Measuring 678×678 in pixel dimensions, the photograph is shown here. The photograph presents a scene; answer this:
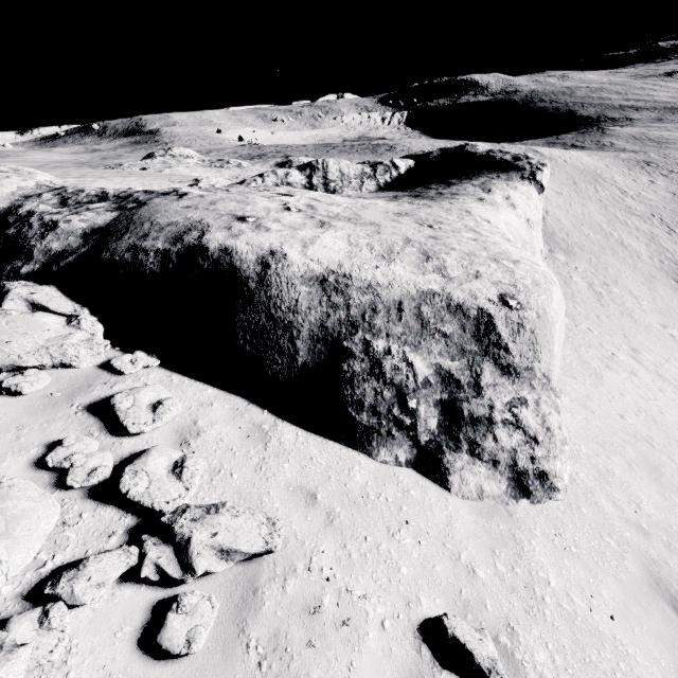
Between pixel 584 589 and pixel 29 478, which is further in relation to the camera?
pixel 584 589

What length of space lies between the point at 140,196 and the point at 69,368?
18.9ft

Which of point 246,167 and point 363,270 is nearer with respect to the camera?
point 363,270

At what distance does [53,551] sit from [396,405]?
4.81 meters

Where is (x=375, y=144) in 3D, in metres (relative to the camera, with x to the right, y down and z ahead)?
(5.68, -30.21, 52.69)

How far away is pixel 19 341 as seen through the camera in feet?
18.2

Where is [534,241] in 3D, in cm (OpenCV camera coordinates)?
(845, -423, 1465)

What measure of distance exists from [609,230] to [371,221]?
3866 cm

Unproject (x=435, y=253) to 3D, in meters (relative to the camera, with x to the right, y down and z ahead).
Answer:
(2.16, -1.90, 7.56)

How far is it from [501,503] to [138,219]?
9.42 metres

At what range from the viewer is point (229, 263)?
6.52m

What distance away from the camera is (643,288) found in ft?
93.2

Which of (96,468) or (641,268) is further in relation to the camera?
(641,268)

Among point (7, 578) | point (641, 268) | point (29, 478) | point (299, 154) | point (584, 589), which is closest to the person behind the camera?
point (7, 578)

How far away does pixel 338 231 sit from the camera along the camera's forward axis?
7719 millimetres

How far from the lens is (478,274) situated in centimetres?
711

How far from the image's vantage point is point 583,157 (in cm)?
5453

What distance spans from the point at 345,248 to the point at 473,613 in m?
6.23

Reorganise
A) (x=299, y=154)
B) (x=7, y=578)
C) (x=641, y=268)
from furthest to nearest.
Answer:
(x=299, y=154) > (x=641, y=268) > (x=7, y=578)

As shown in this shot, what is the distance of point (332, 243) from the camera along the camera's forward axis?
7133mm

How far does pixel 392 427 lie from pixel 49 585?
4.68 m

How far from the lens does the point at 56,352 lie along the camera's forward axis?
5633 mm

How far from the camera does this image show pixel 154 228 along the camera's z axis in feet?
24.1
